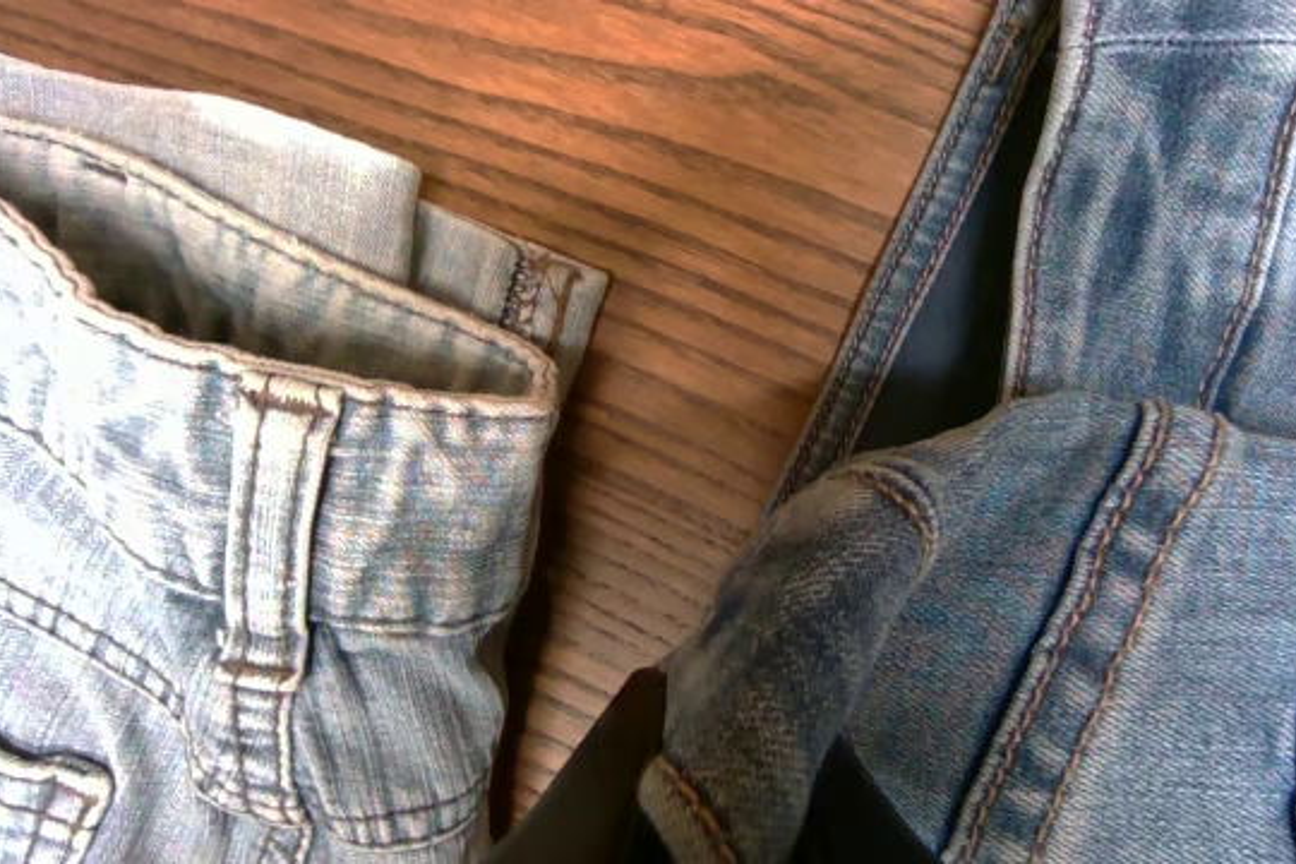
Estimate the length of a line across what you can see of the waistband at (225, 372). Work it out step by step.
Physical size: about 6.0 cm
Edge pixels: (136, 561), (290, 235)
Size in the image = sqrt((290 - 136)^2 + (561 - 235)^2) = 361 px
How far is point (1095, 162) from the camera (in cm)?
12.8
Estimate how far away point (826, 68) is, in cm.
14.4
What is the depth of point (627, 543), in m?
0.160
